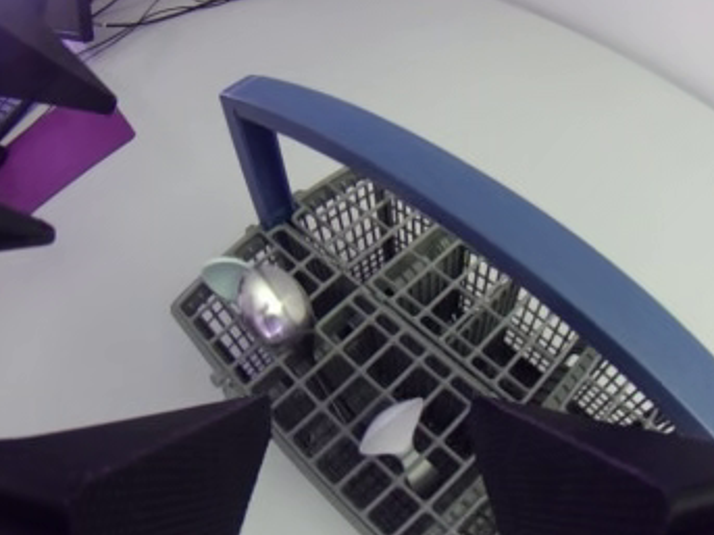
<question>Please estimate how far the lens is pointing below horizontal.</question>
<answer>roughly 54°</answer>
